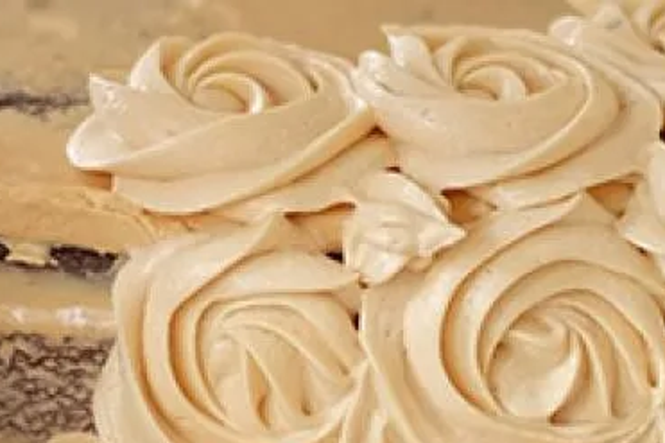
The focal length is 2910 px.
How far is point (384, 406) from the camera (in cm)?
45.5
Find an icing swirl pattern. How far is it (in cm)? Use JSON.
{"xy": [235, 377], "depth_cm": 45.9}
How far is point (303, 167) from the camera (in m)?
0.46
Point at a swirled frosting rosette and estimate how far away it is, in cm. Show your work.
Location: (531, 359)
Edges: (405, 442), (656, 273)
Size in the image = sqrt((656 - 405)^2 + (442 - 273)^2) = 303 px
True size: about 4.8 cm
Distance = focal length * true size / size in the image = 2910 * 4.8 / 303 = 46.1 cm
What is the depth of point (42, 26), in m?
0.49
